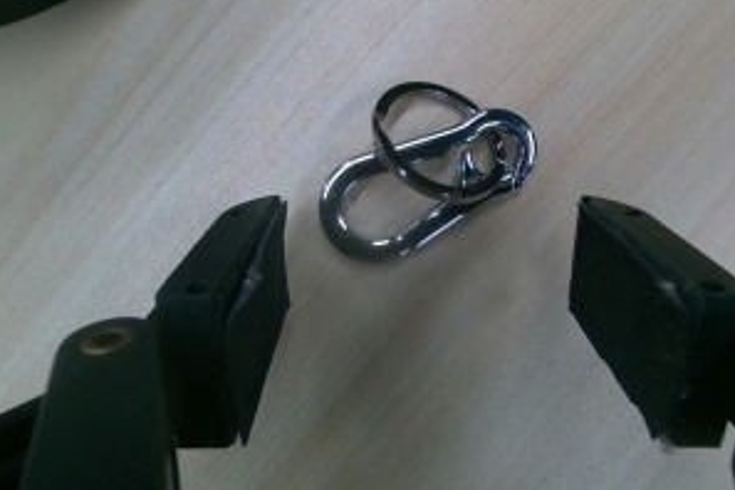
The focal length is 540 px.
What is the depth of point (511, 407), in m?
0.118
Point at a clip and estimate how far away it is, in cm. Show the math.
Location: (501, 127)
Edge pixels: (323, 219), (502, 109)
Apparent span = sqrt((502 - 323)^2 + (219 - 109)^2) = 210 px
True span ≈ 4.7 cm
Distance = focal length * true span / apparent span = 540 * 4.7 / 210 = 12.1 cm
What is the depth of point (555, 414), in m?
0.118
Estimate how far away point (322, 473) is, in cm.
11.4
